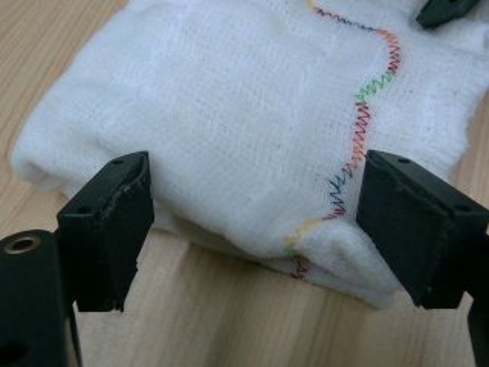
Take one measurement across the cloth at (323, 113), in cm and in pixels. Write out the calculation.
Real size ≈ 12.6 cm
Opposite edges: (96, 34), (455, 160)
Size in pixels = √((455 − 96)² + (160 − 34)²) = 380 px
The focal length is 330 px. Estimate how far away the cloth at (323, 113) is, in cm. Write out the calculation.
Depth = focal length × real size ÷ size in pixels = 330 × 12.6 ÷ 380 = 10.9 cm
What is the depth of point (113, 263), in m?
0.07
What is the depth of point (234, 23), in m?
0.11
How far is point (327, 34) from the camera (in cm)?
11.4
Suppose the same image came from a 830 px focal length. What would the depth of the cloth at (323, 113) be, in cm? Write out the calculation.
Depth = focal length × real size ÷ size in pixels = 830 × 12.6 ÷ 380 = 27.5 cm
